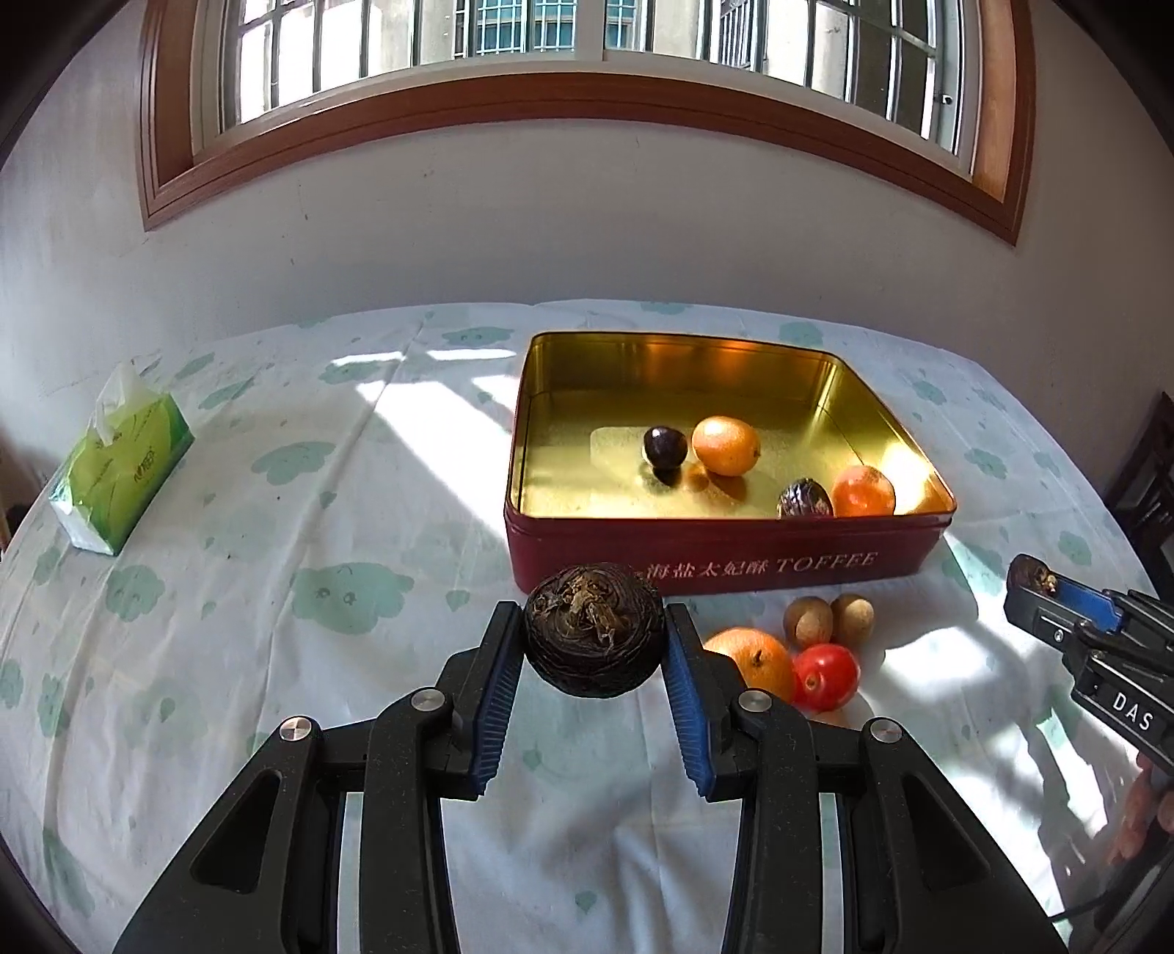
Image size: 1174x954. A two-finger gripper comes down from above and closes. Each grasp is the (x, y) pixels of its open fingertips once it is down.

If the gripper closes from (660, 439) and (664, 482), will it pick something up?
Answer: Yes

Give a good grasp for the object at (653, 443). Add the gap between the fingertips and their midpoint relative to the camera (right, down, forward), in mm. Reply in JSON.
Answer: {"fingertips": [[639, 434], [683, 487]], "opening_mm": 54, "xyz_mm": [42, -22, 267]}

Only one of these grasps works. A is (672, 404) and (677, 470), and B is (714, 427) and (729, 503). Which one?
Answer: B

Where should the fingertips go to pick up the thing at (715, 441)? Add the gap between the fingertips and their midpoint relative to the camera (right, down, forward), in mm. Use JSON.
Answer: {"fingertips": [[667, 427], [787, 489]], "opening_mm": 86, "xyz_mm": [83, -24, 267]}

